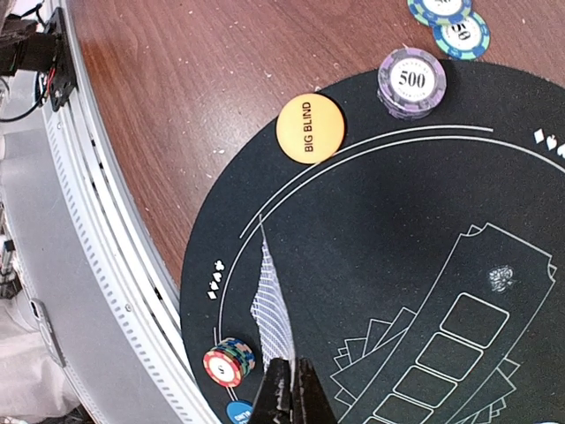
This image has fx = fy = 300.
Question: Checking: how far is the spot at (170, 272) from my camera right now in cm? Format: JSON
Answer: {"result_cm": 28.3}

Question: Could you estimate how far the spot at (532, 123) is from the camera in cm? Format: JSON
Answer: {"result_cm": 14.3}

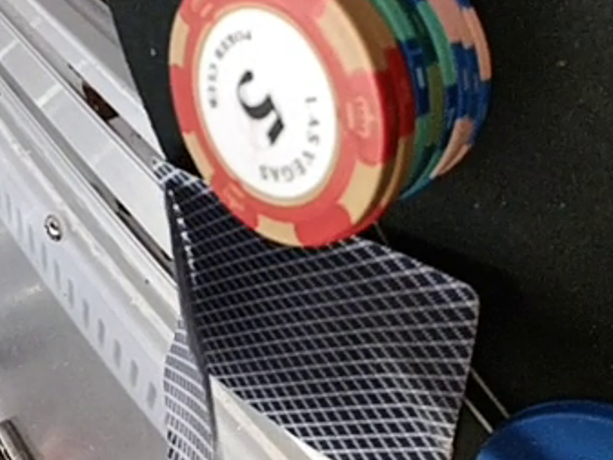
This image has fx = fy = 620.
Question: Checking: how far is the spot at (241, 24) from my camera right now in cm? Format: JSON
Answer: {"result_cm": 7.6}

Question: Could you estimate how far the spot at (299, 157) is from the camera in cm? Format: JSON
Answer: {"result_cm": 7.8}

